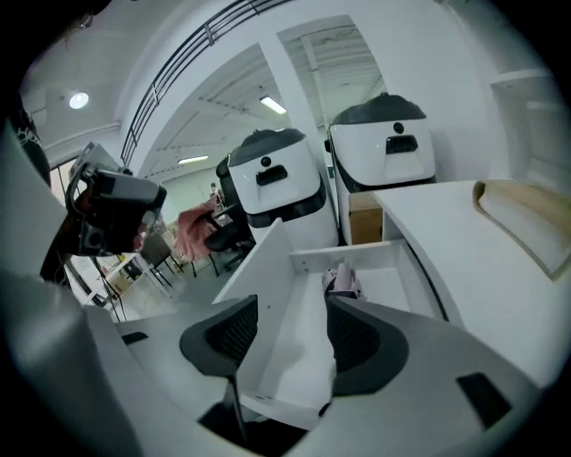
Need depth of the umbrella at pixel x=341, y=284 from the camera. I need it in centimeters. 25.3
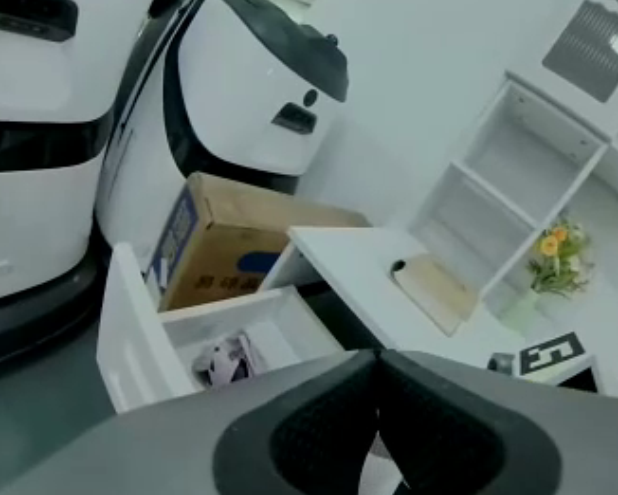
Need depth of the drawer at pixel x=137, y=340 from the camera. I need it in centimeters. 24.4
